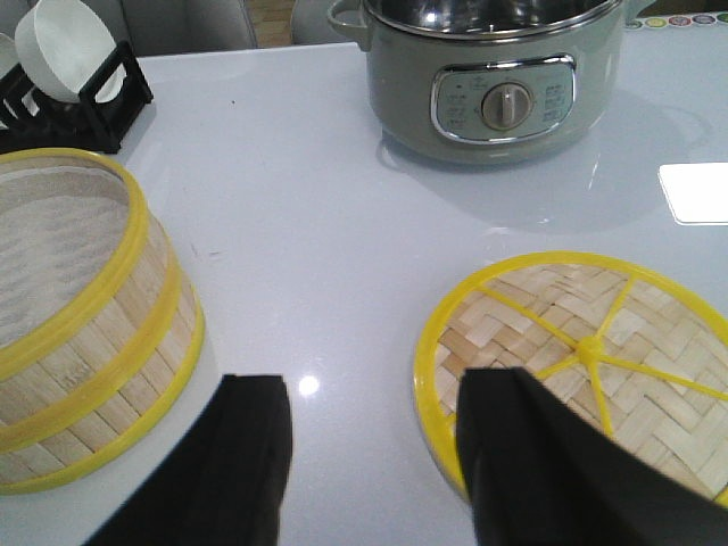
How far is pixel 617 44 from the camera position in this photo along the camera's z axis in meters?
0.495

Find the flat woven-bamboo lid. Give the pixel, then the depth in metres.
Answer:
(580,365), 0.355 metres

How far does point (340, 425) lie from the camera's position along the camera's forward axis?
15.31 inches

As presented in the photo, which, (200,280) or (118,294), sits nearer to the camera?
(118,294)

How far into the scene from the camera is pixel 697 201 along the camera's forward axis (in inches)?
19.40

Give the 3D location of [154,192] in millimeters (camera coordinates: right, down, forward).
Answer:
(-219, -71, 597)

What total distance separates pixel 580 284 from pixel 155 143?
49.7 centimetres

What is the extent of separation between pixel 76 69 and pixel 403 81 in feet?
1.293

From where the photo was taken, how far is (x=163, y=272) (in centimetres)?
39.1

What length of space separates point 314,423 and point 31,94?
1.699 feet

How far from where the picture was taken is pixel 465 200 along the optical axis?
1.738 feet

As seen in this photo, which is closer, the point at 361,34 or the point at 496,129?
the point at 496,129

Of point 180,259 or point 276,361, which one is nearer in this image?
point 276,361

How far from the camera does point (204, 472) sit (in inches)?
3.17

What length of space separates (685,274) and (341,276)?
27.3 cm

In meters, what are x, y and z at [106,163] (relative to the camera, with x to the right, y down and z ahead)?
(-0.188, -0.072, 0.418)

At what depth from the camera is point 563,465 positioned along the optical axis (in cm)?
7.9

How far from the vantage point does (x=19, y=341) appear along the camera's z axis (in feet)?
1.010
